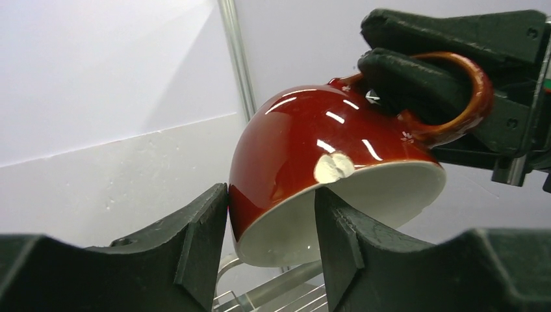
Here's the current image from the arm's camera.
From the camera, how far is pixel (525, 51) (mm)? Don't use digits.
One hundred seventeen millimetres
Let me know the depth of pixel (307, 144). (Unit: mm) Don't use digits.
One hundred fourteen millimetres
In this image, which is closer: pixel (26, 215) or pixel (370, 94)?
Pixel (370, 94)
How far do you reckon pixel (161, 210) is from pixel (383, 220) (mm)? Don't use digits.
Five hundred seventy-nine millimetres
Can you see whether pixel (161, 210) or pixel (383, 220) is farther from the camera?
Pixel (161, 210)
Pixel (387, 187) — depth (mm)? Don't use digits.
One hundred forty-seven millimetres
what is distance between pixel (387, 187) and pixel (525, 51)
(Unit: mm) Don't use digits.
Eighty-two millimetres
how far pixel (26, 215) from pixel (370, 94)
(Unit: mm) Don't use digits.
Five hundred seventy-one millimetres
